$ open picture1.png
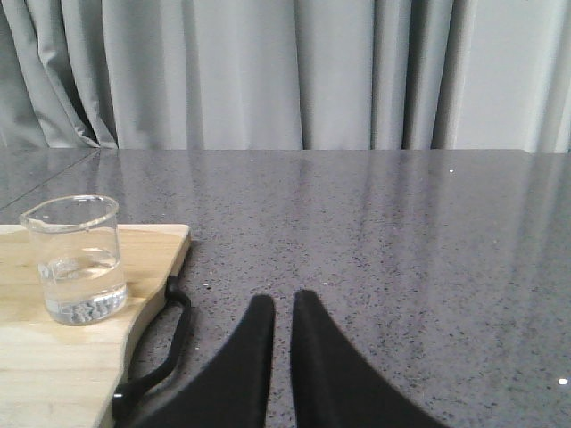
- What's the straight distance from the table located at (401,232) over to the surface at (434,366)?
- Roughly 0.176 meters in a straight line.
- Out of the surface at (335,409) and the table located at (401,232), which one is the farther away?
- Probably the table located at (401,232).
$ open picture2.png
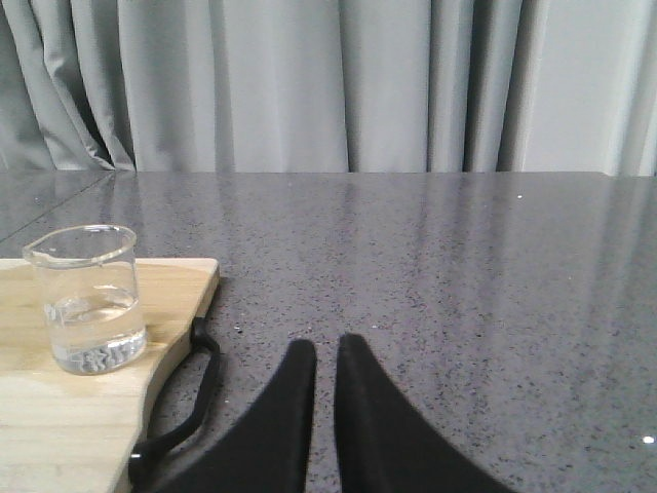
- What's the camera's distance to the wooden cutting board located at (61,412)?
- 0.219 meters, roughly.
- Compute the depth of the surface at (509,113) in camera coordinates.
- The camera is 0.695 meters from the surface at (509,113).
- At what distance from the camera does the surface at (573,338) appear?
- About 0.309 meters.
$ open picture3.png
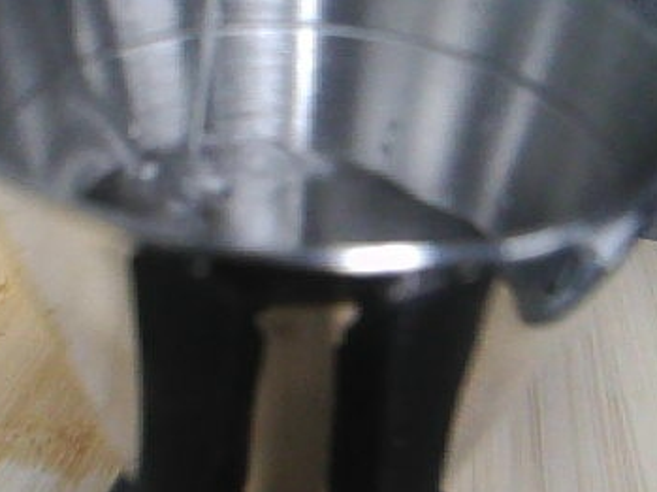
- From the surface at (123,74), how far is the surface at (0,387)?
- Approximately 0.128 meters.
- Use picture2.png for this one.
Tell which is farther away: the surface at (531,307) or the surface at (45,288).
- It would be the surface at (531,307).
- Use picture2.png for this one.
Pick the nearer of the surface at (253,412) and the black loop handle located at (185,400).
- The surface at (253,412), by the look of it.
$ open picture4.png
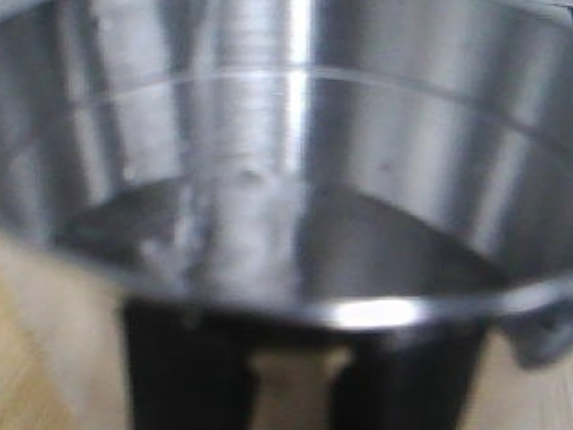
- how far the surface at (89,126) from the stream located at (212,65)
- Just about 0.018 meters.
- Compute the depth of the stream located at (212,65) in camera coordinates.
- Around 0.113 meters.
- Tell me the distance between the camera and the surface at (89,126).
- Approximately 0.106 meters.
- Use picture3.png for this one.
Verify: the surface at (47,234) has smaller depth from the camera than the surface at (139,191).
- Yes.
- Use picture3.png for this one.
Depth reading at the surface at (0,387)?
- The surface at (0,387) sits about 0.219 meters away.
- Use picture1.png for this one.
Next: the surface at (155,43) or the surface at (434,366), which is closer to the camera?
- The surface at (434,366) is in front.
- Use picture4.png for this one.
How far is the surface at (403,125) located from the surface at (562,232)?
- Straight line: 0.025 meters.
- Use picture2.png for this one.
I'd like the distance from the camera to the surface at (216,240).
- Looks like 0.458 meters.
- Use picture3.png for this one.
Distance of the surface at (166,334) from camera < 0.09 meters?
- Yes.
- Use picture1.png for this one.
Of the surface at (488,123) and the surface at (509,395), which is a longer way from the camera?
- My answer is the surface at (488,123).
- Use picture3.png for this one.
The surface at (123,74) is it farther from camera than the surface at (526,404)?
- No.
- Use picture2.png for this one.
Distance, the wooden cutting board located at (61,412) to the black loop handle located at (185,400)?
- It comes to 0.057 meters.
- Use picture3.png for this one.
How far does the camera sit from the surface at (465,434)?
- Its depth is about 0.231 meters.
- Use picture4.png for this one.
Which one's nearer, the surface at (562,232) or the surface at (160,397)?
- The surface at (160,397), I think.
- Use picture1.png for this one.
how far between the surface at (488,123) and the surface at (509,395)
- It's about 0.560 meters.
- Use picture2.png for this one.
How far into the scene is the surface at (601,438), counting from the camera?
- The depth is 0.231 meters.
